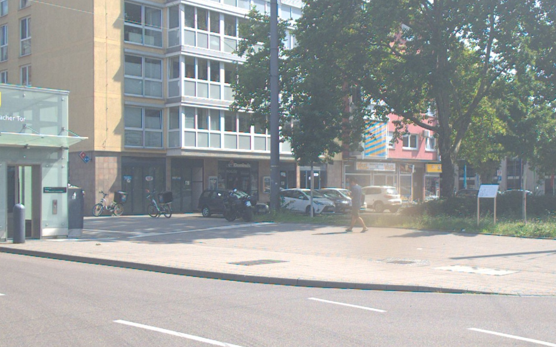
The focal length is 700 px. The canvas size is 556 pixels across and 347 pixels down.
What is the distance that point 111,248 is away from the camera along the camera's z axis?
55.0ft

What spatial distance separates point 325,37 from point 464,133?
1380cm

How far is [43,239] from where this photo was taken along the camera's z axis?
19.2 meters

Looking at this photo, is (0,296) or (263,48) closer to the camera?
(0,296)

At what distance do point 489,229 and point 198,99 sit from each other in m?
22.6

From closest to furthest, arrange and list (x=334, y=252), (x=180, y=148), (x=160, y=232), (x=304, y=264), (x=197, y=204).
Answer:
(x=304, y=264) → (x=334, y=252) → (x=160, y=232) → (x=180, y=148) → (x=197, y=204)

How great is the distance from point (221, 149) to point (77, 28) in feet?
32.9

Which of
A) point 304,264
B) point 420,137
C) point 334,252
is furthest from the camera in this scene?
point 420,137

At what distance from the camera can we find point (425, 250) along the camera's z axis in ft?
53.3

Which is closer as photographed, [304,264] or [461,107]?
[304,264]

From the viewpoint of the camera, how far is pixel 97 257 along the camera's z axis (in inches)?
585

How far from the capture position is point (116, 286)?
1084 centimetres

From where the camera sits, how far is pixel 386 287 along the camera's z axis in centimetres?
1090

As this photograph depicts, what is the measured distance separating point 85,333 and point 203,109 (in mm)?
34134

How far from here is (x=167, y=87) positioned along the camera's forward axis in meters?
39.9

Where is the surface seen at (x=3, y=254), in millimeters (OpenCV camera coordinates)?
(-6204, 1748, 16036)

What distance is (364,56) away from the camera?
1438 inches

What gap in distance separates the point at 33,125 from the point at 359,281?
13.1 meters

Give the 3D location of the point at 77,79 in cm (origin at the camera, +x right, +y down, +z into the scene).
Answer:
(-1074, -483, 3785)

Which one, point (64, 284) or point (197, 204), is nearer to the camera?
point (64, 284)

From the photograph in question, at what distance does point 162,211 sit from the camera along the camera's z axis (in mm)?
34433

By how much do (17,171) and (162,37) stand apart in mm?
20430

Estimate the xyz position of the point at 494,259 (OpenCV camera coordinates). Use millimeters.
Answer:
(4565, 1725, 14470)
